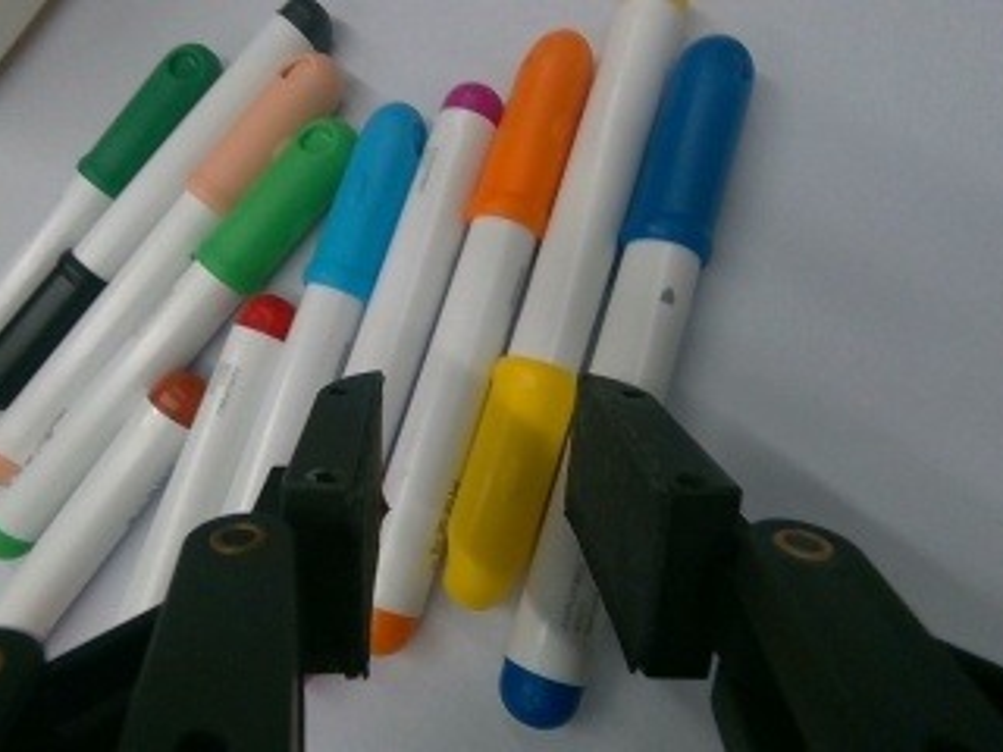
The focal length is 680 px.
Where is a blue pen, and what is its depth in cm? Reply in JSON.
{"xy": [343, 267], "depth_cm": 14.9}
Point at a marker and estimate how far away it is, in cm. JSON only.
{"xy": [534, 142], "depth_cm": 14.1}
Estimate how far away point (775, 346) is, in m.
0.130
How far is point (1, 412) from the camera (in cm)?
18.8
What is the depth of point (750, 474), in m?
0.126
